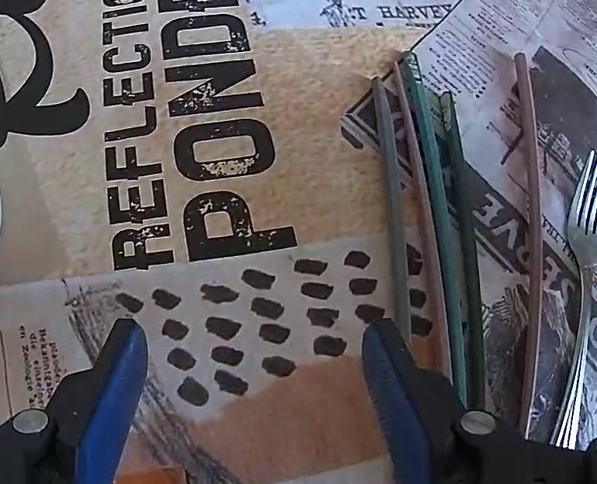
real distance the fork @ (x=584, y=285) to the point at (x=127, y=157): 218 mm.
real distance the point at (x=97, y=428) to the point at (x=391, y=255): 136 mm.
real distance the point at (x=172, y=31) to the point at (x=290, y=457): 196 mm.
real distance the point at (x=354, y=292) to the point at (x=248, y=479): 81 mm.
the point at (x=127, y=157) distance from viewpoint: 185 mm.
